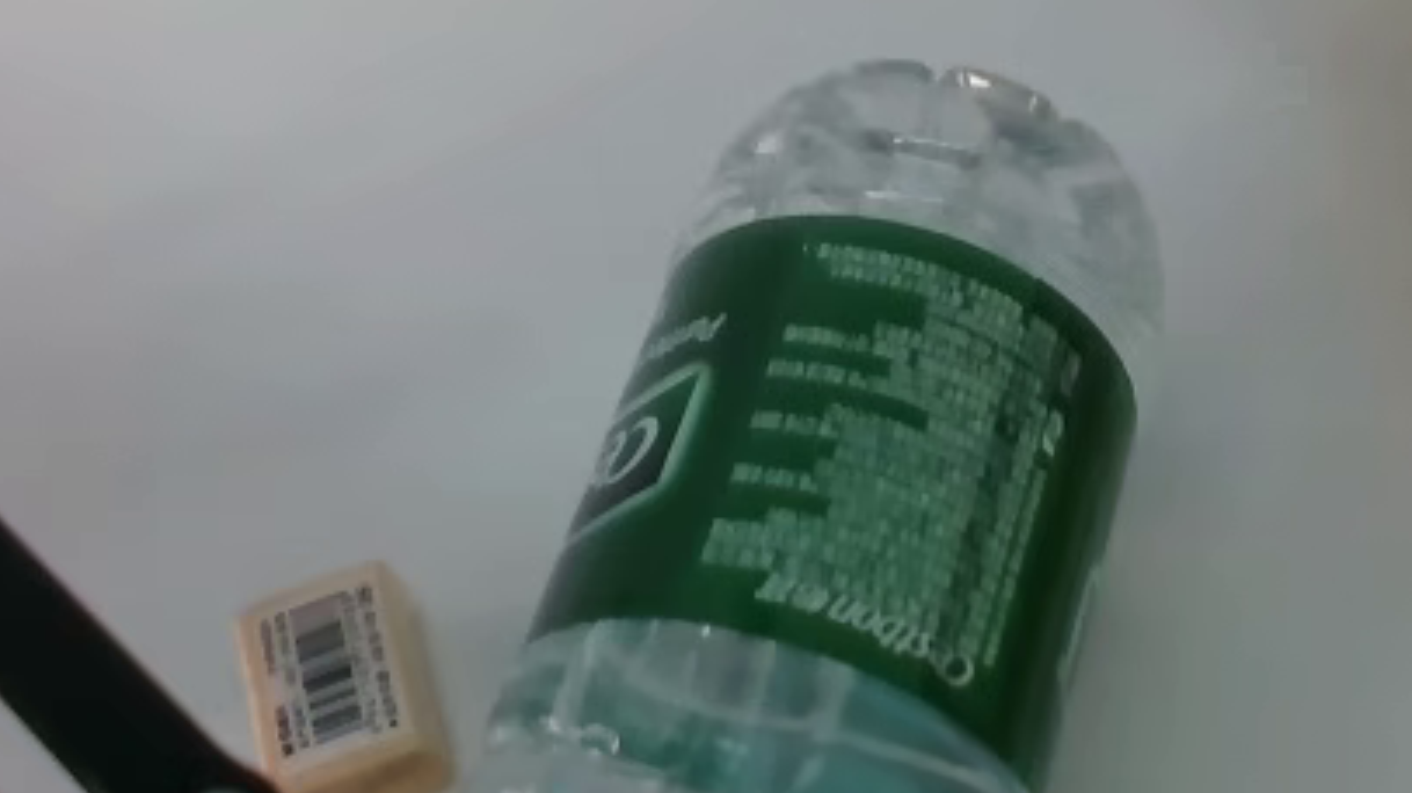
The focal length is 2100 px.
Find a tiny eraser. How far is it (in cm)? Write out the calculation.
Location: (346, 714)
Edges: (255, 722), (430, 678)
Span in pixels = sqrt((430 - 255)^2 + (722 - 678)^2) = 180 px
Physical span: about 2.3 cm
Depth = focal length * physical span / span in pixels = 2100 * 2.3 / 180 = 26.8 cm
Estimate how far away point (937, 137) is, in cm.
23.4
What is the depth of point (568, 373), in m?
0.307
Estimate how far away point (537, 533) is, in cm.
29.3
